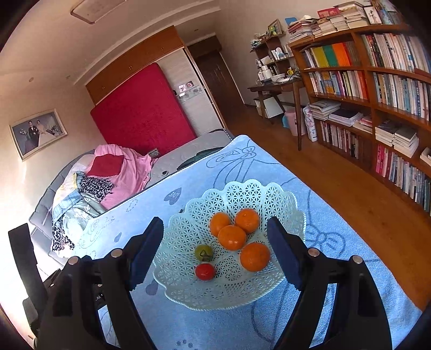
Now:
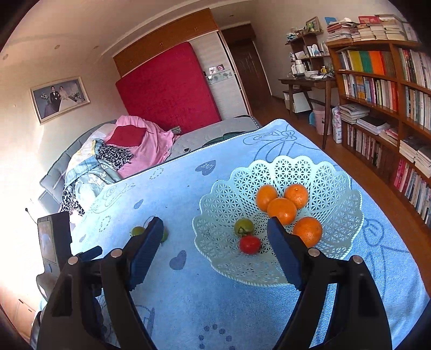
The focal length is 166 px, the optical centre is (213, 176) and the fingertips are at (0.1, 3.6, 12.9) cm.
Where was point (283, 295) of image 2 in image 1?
[237, 315]
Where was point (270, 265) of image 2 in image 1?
[223, 288]
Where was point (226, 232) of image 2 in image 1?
[185, 261]
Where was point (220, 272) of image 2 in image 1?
[172, 299]
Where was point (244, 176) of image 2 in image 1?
[199, 206]
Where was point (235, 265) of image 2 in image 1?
[190, 291]
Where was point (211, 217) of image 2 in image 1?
[170, 248]
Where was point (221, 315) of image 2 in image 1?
[187, 331]
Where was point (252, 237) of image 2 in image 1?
[207, 264]
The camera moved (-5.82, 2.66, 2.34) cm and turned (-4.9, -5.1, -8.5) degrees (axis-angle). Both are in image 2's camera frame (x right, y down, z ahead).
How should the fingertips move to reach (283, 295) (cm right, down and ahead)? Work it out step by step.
In image 1: (237, 315)
Lens distortion: too large to triangulate
Depth by eye ≈ 13.4 cm
Right of the camera ≈ 7.6 cm
Down from the camera ≈ 12.9 cm
Offset = (right, down, depth) - fingertips = (7.6, 12.9, 13.4) - (0.1, 3.6, 12.9) = (7.5, 9.3, 0.5) cm
Between the fingers? no
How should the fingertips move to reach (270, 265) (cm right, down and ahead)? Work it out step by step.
In image 1: (223, 288)
Lens distortion: too large to triangulate
Depth by eye ≈ 16.7 cm
Right of the camera ≈ 6.7 cm
Down from the camera ≈ 10.5 cm
Offset = (right, down, depth) - fingertips = (6.7, 10.5, 16.7) - (0.1, 3.6, 12.9) = (6.6, 6.9, 3.8) cm
Between the fingers? no
